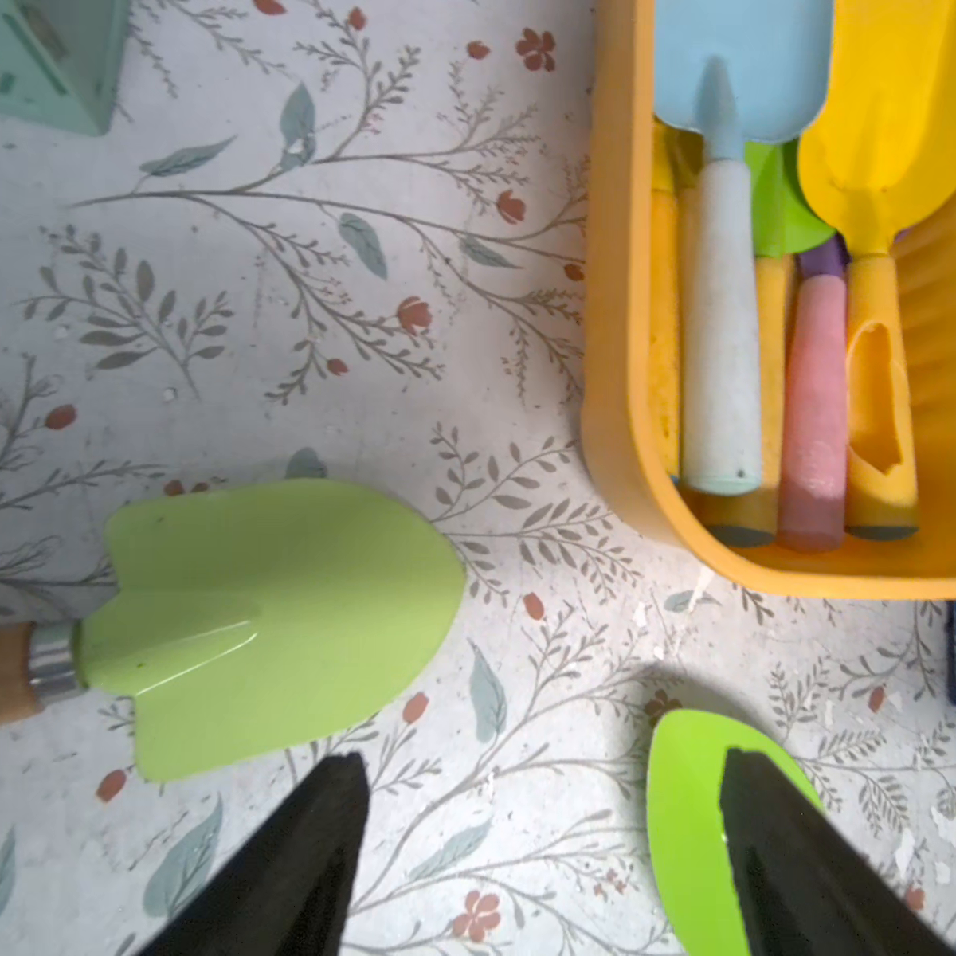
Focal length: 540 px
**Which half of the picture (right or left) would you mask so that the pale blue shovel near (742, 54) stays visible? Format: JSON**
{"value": "left"}

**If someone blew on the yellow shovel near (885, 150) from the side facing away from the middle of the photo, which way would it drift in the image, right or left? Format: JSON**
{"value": "left"}

